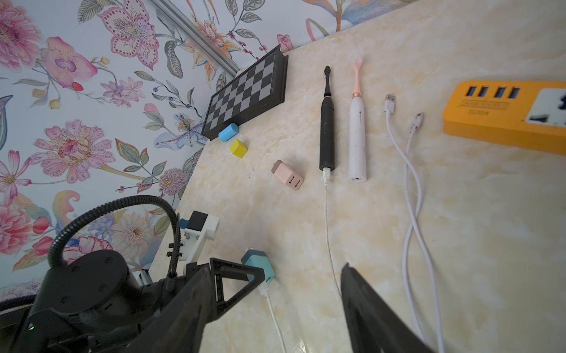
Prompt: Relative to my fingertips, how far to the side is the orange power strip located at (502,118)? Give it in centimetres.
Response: right: 21.6

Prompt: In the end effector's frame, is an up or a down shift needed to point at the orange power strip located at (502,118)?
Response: up

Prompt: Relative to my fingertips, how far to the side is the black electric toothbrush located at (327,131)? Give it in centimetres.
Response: right: 8.4

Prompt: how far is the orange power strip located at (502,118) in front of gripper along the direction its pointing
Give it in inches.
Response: 5.1

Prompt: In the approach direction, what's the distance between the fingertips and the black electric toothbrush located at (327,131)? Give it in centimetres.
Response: 26.5

